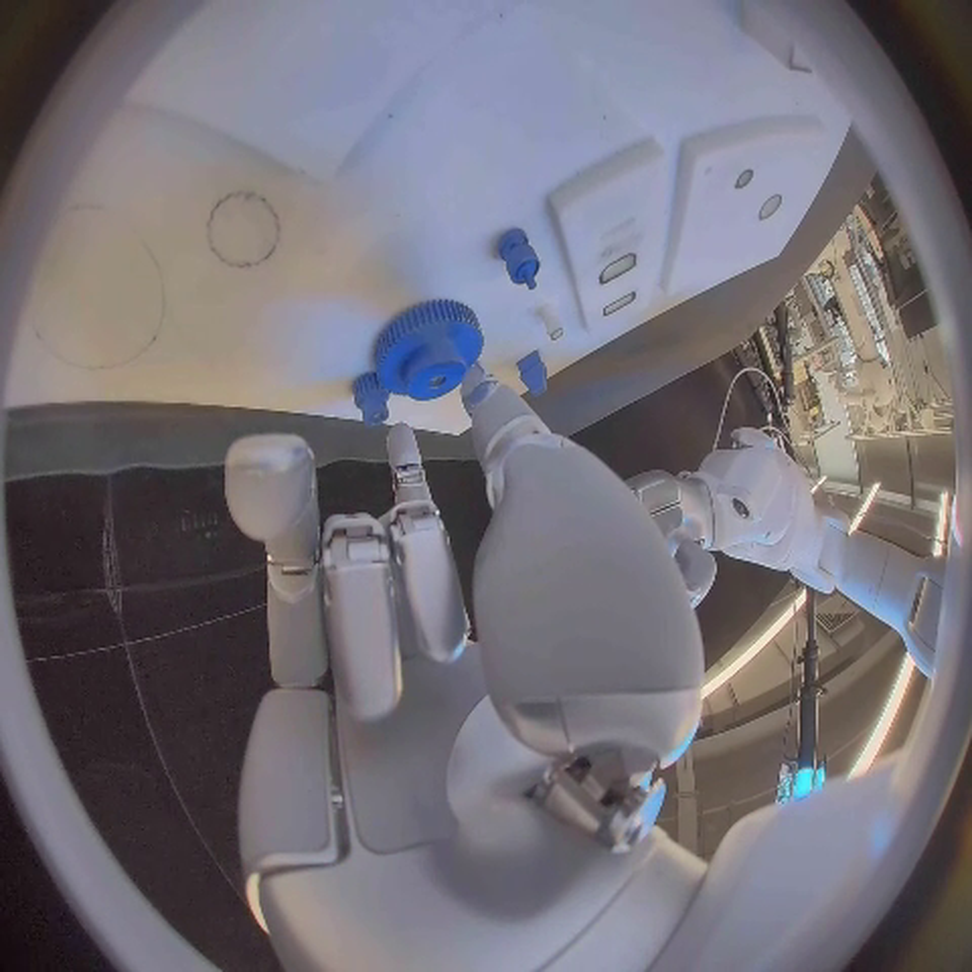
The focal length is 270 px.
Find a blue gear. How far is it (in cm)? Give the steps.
Location: (426, 349)
Edges: (379, 375), (479, 325)
Apparent span = √((479 − 379)² + (375 − 325)²) = 112 px
Actual span ≈ 5.5 cm
Depth = focal length × actual span ÷ apparent span = 270 × 5.5 ÷ 112 = 13.3 cm
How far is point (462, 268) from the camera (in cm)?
10.5
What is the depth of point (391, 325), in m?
0.118
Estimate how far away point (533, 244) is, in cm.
10.4
